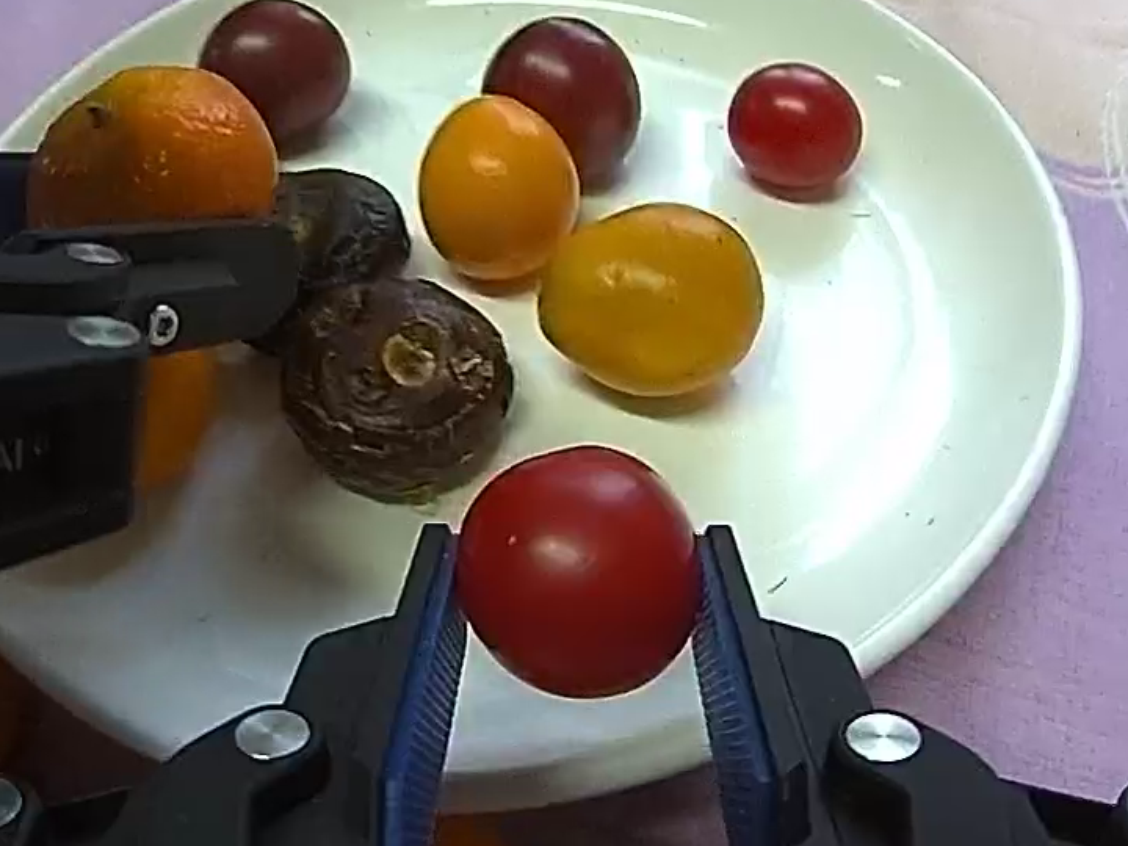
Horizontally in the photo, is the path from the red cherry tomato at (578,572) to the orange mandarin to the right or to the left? left
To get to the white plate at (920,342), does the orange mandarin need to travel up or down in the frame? down
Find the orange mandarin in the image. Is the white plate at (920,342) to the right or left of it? right
